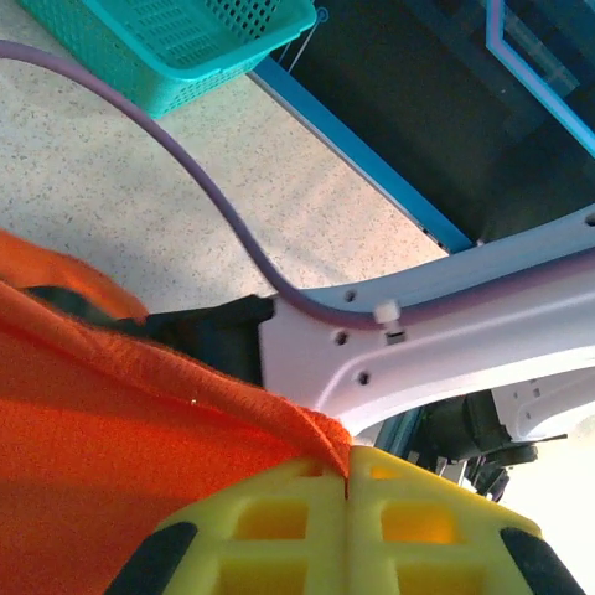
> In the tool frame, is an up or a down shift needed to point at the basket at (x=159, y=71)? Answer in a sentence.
In the gripper frame, pointing straight at the basket at (x=159, y=71) requires the gripper to move up.
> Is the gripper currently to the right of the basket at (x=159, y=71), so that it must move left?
yes
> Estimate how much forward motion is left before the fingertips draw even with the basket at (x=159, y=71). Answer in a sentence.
Along where the gripper points, the separation between its tips and the basket at (x=159, y=71) is 380mm.
